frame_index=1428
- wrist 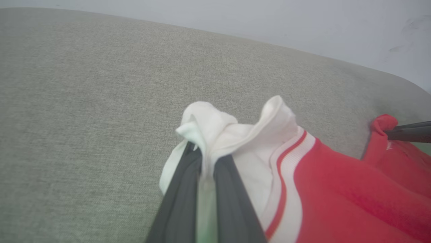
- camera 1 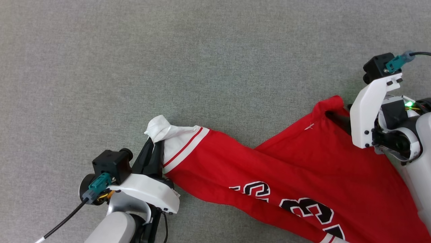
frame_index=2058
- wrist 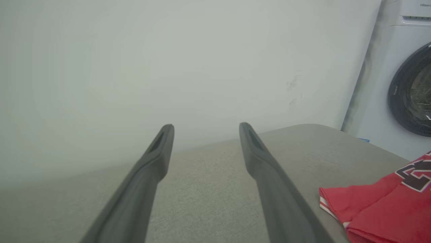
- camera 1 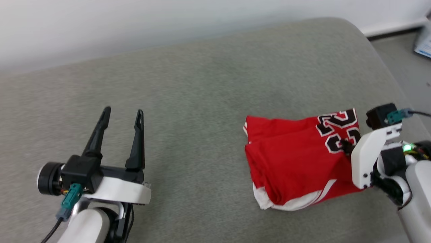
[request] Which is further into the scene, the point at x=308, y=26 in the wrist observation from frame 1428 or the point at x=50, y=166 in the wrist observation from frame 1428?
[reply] The point at x=308, y=26 in the wrist observation from frame 1428.
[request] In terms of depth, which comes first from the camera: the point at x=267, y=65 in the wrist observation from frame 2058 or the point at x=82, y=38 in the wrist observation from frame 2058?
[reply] The point at x=82, y=38 in the wrist observation from frame 2058.
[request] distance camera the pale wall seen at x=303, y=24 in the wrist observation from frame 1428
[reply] Around 0.498 m.
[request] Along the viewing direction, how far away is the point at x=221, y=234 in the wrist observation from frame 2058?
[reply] Around 0.220 m.
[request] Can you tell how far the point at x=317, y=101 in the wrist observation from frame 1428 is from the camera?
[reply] Around 0.233 m.
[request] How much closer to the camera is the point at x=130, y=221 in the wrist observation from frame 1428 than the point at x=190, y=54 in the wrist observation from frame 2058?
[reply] 0.407 m.
